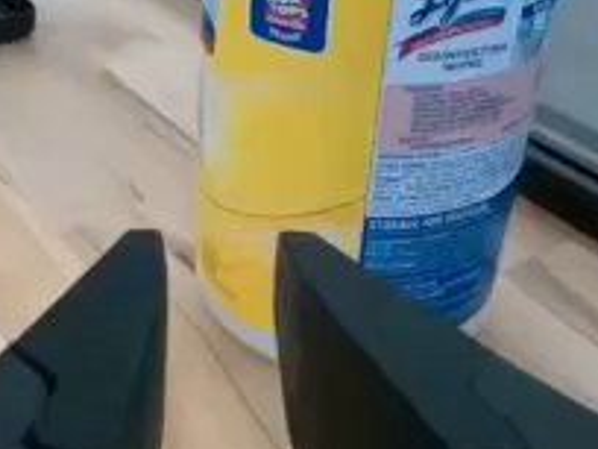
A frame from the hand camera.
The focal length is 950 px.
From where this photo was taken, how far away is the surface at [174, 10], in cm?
Approx. 57.2 cm

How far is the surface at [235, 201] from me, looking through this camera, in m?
Approx. 0.305 m

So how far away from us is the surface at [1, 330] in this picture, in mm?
Approx. 334 mm

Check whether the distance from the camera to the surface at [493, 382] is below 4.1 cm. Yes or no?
No

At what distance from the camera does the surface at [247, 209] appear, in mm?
Approx. 304 mm

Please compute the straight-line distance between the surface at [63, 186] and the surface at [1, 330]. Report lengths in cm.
Approx. 9.4 cm

